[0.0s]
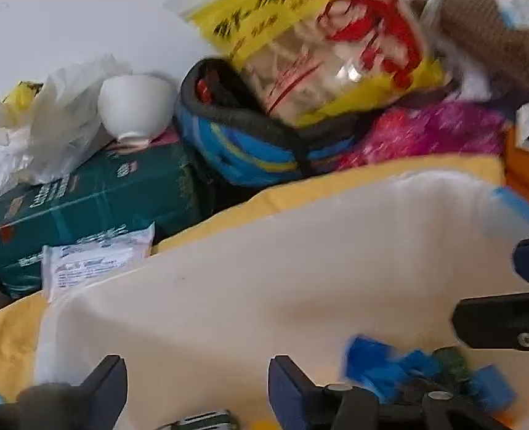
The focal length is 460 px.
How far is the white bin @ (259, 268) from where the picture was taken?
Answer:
About 27.4 centimeters.
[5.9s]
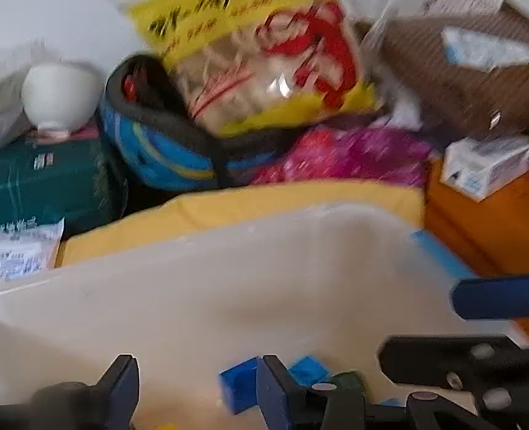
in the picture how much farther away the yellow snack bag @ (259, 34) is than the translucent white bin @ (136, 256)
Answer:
About 23.6 centimeters.
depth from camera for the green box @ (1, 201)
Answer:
About 42.5 centimeters.
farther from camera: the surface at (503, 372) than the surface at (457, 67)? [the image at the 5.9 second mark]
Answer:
No.
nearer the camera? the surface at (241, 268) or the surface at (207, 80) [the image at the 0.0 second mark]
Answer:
The surface at (241, 268).
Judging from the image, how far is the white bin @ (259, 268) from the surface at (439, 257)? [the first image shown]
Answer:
About 13.1 centimeters.
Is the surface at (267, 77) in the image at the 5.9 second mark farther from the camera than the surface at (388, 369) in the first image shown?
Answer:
Yes.
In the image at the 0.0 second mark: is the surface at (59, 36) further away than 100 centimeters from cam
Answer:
No.
